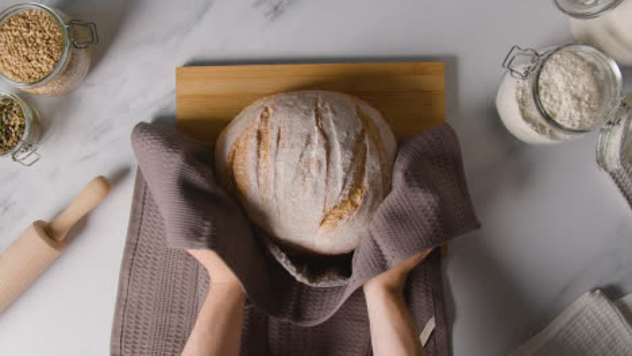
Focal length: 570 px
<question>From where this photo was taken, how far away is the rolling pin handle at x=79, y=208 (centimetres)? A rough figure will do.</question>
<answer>78 cm</answer>
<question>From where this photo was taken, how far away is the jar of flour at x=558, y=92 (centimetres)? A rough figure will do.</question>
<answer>69 cm</answer>
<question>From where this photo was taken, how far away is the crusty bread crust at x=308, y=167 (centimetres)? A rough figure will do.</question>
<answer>64 cm</answer>
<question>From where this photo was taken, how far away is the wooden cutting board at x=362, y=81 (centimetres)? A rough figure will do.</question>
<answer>78 cm</answer>
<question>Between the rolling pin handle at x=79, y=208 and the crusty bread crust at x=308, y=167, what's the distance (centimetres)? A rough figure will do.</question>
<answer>35 cm</answer>
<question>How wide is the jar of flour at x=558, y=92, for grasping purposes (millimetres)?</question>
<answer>112 mm</answer>
